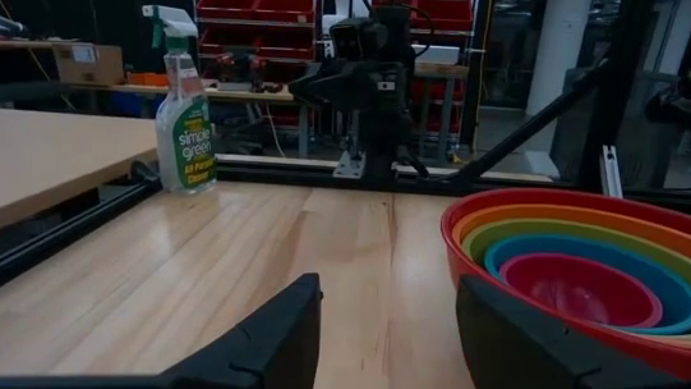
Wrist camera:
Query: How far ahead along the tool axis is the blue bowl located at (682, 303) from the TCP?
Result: 17.9 cm.
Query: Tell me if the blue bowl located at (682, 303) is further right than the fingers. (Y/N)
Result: Y.
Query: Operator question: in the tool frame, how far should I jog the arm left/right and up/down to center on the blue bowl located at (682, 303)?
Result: 23.7 cm right and 11.0 cm down.
